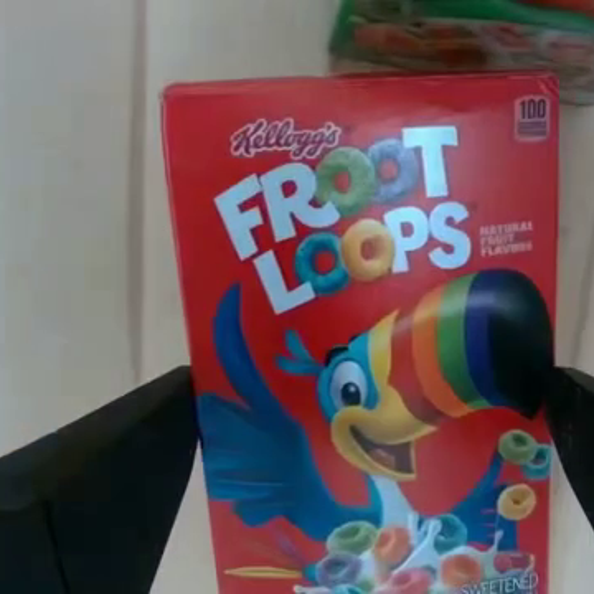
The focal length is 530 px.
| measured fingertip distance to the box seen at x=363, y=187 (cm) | 4.3 |
